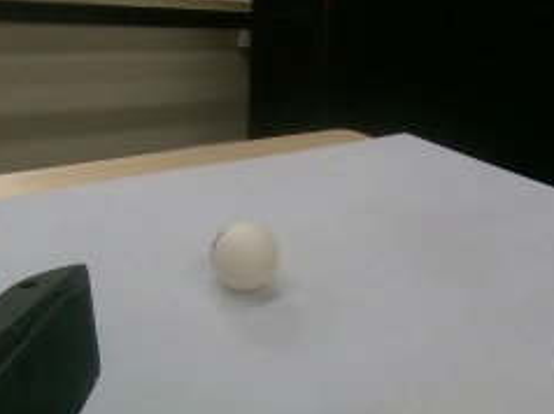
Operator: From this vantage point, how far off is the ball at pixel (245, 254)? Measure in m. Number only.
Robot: 0.281
